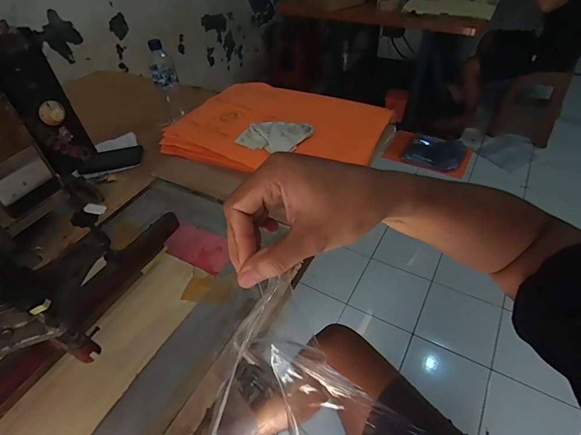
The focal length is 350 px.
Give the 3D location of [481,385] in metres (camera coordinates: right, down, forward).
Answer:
(0.762, 0.669, 1.376)

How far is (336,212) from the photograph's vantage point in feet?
0.785

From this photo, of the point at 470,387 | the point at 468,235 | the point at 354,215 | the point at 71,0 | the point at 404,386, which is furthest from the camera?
the point at 71,0

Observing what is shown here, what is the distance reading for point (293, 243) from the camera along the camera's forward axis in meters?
0.240

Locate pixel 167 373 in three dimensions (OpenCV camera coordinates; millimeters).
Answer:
(-188, 239, 529)

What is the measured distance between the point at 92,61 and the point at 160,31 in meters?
0.513

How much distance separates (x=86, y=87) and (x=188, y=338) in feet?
4.015

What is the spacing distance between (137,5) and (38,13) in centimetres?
54.1

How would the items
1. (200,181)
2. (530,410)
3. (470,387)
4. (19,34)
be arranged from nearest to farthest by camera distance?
(19,34), (200,181), (530,410), (470,387)

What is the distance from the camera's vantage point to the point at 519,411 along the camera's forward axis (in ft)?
4.023

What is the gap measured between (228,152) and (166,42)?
175.7 cm

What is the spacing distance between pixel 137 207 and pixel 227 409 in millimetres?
549

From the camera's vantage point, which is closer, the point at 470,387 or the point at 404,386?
the point at 404,386

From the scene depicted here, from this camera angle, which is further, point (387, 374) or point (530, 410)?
point (530, 410)

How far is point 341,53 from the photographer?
2.610m

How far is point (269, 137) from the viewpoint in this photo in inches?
33.01

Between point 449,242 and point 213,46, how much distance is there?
2.626 metres

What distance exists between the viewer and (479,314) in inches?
55.76

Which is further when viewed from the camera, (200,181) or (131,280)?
(200,181)

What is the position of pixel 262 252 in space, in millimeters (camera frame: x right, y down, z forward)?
(-19, 25, 242)

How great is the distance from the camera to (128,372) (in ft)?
1.709

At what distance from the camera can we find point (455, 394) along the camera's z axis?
140.5 centimetres

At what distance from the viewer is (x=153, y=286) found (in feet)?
2.018
